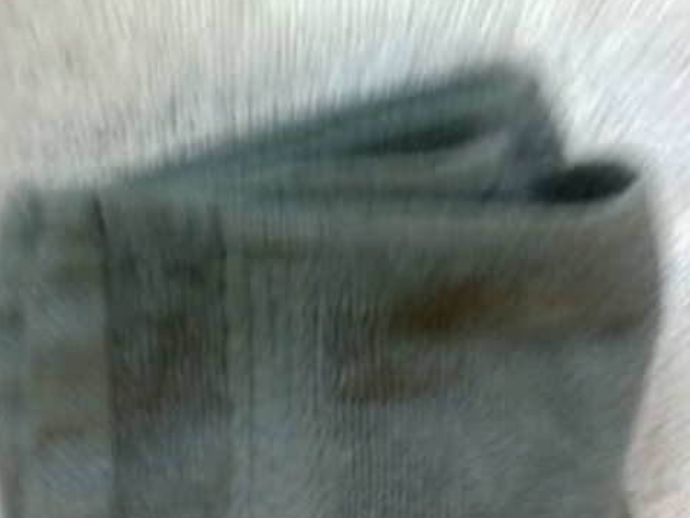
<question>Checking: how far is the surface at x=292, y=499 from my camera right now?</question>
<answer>Around 23.5 cm.</answer>
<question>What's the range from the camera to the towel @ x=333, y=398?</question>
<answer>Around 23.0 cm.</answer>
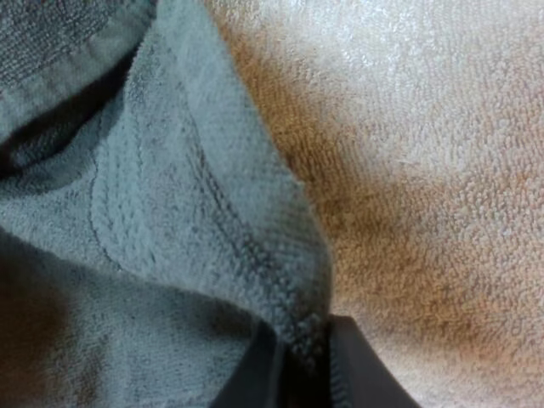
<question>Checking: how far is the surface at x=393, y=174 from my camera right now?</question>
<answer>Around 20.7 cm.</answer>
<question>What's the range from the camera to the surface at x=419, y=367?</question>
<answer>Around 20.5 cm.</answer>
